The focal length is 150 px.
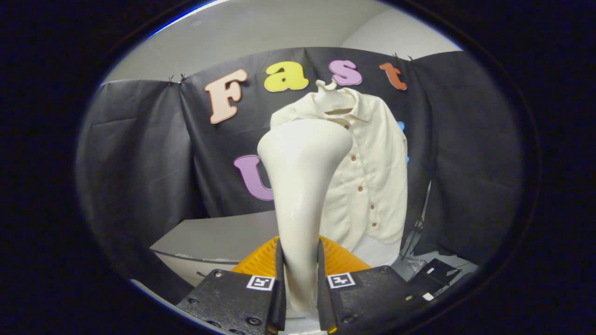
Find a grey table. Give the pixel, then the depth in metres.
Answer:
[219, 237], 0.392 metres

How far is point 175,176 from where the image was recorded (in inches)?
21.01

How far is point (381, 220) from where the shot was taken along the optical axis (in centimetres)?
41.6

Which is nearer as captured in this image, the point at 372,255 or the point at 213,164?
the point at 372,255

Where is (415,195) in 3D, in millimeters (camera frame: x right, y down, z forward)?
(804, 179, 849)

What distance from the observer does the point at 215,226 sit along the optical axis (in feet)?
1.554

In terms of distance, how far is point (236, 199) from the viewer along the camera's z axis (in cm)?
77.6

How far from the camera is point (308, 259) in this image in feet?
0.360

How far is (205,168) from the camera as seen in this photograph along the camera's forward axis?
2.245 ft

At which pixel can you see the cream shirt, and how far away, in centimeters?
[368, 172], 40.6 centimeters

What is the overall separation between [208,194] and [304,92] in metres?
0.766

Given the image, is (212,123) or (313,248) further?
(212,123)

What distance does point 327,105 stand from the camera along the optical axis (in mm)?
395

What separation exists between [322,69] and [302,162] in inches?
33.47

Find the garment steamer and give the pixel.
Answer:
[302,186]

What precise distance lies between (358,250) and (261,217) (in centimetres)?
36.5

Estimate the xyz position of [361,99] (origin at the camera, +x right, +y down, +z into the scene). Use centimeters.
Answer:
(18.6, -26.2, 39.1)

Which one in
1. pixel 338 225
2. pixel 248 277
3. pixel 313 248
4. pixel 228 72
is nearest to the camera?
pixel 248 277

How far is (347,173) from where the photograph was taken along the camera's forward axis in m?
0.402

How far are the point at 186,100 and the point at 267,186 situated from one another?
774 millimetres
